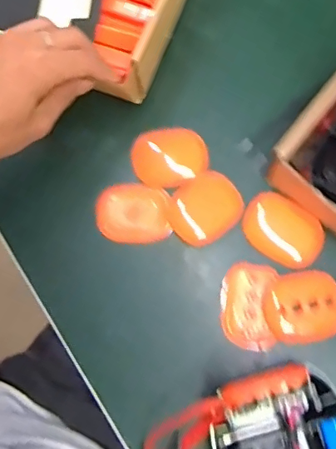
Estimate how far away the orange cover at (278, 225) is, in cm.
42.2
